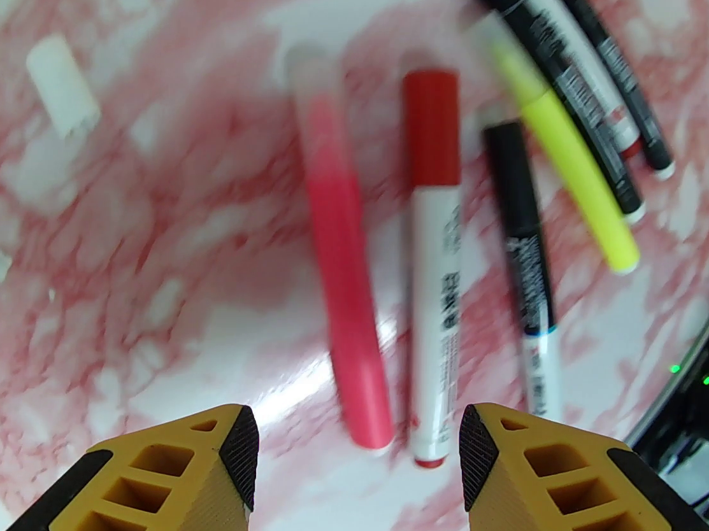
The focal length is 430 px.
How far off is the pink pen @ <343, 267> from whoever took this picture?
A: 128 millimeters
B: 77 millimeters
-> A
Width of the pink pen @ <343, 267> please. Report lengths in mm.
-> 15 millimeters
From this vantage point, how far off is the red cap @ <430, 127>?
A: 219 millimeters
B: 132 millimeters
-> B
